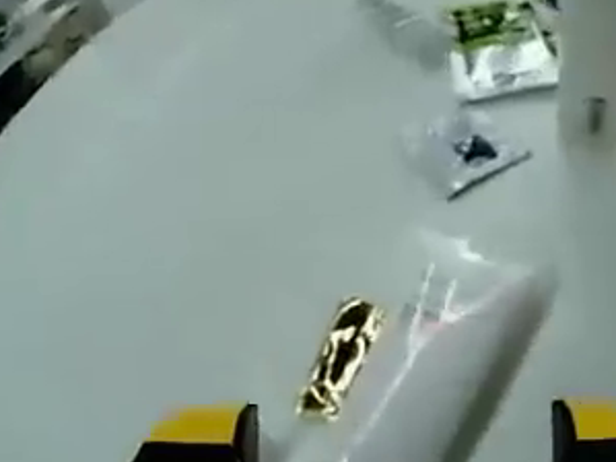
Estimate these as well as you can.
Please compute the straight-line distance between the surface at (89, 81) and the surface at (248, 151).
19.4 in
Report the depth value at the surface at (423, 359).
6.5 in
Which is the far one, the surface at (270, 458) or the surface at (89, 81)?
the surface at (89, 81)
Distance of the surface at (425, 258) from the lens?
8.8 in
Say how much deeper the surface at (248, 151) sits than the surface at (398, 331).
6.3 in
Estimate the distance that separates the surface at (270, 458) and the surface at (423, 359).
3.7 in
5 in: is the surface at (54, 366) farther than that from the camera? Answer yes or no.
yes
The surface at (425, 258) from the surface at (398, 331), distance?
2.3 in
